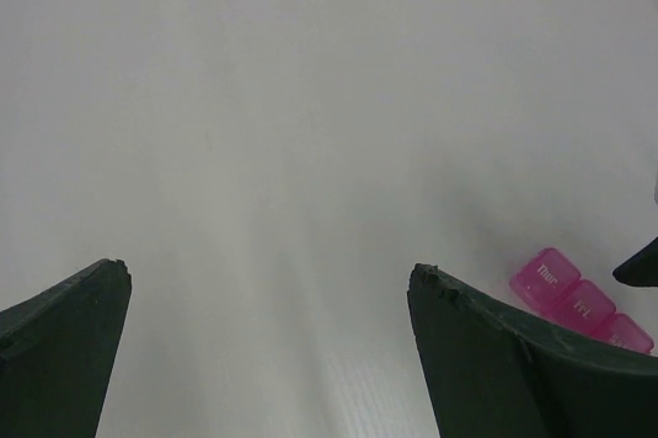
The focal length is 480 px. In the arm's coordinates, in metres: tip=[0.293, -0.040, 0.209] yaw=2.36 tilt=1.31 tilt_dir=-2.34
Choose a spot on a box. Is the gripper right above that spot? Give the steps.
Box: pixel (578, 302)
Going straight down, the gripper lands at: (284, 361)
Offset right in the image ≈ 0.191 m
Offset up in the image ≈ 0.032 m
Image right, in the arm's axes = (cos(yaw), sin(yaw)) = (cos(2.36), sin(2.36)) = (-0.710, 0.704)
Image up, in the arm's axes = (-sin(yaw), cos(yaw)) = (-0.704, -0.710)
Move = offset right * image right + offset up * image up = 0.191 * (-0.710, 0.704) + 0.032 * (-0.704, -0.710) = (-0.158, 0.112) m
New position = tip + move = (0.293, -0.040) + (-0.158, 0.112) = (0.135, 0.072) m
Distance to move = sqrt((-0.158)^2 + 0.112^2) = 0.194 m
Lined up (within 0.02 m)? 0.194 >= 0.02, so no
